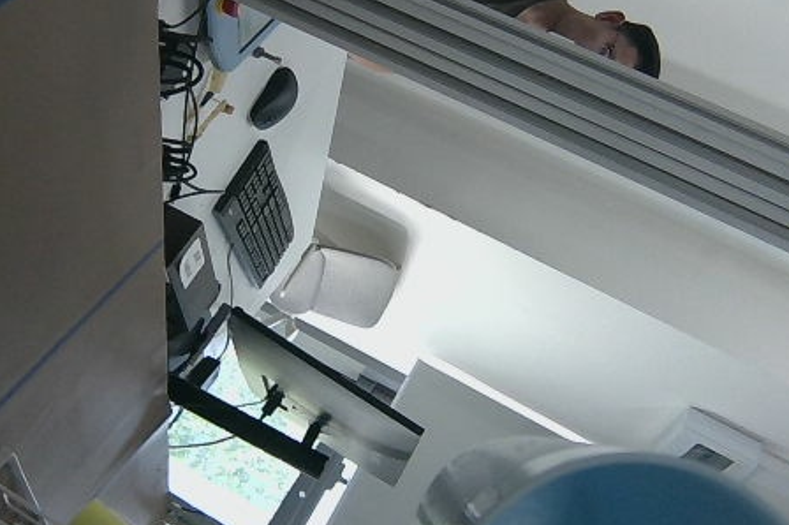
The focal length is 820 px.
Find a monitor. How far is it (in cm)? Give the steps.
Pixel: (330, 406)
Endpoints: (236, 351), (407, 460)
Apparent span = √((407 - 236)² + (460 - 351)²) = 203 px
Real span ≈ 30.8 cm
Depth = focal length · real span / apparent span = 820 · 30.8 / 203 = 124.4 cm
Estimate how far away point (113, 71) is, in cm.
65.8
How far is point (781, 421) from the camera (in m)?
2.395
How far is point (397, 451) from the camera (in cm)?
121.5
